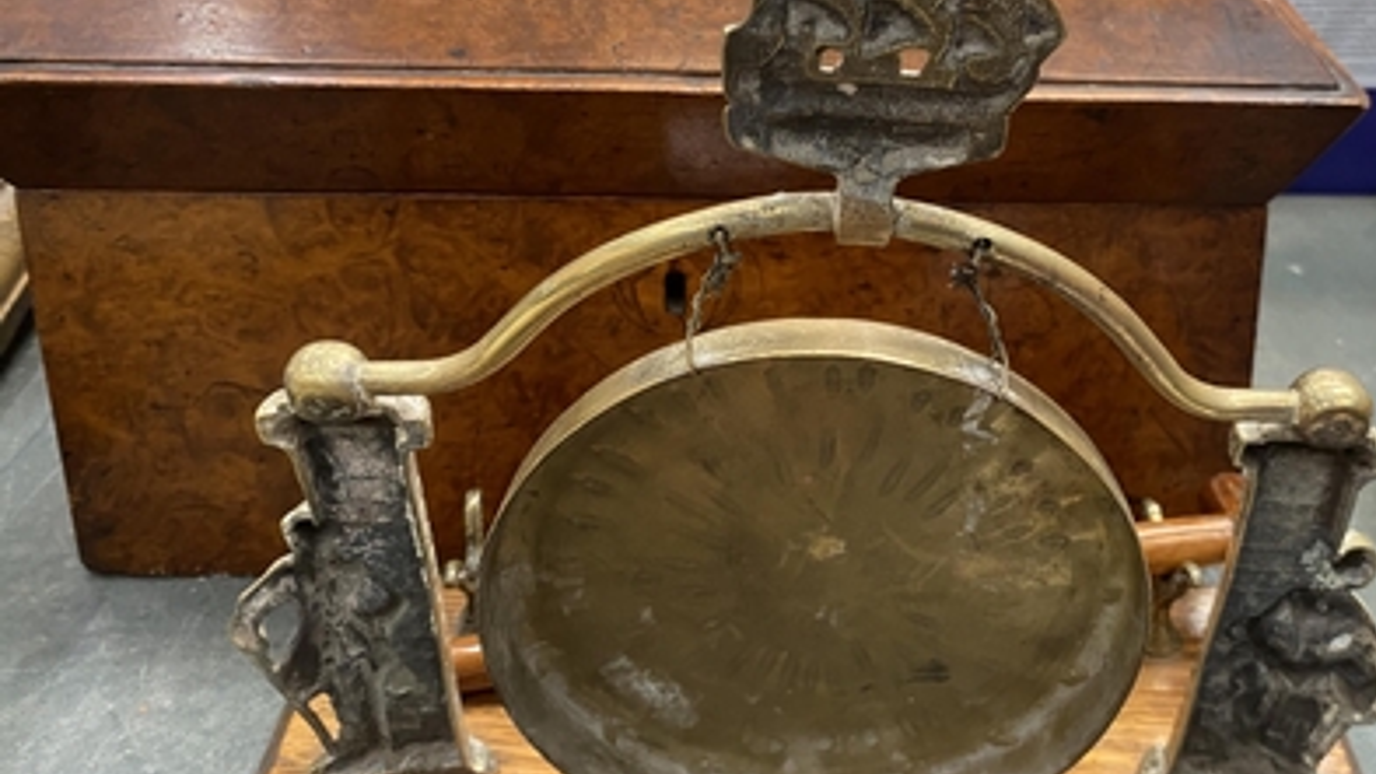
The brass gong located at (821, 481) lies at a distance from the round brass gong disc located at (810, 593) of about 3.4 centimeters.
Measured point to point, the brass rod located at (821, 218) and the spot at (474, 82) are 15.5 centimeters apart.
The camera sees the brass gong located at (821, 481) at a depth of 54.7 centimeters.
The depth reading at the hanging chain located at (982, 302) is 51.3 centimeters.
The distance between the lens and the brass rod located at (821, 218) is 50.9 centimeters.
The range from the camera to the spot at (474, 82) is 62.4 centimeters.
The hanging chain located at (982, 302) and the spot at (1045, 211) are 16.1 centimeters apart.
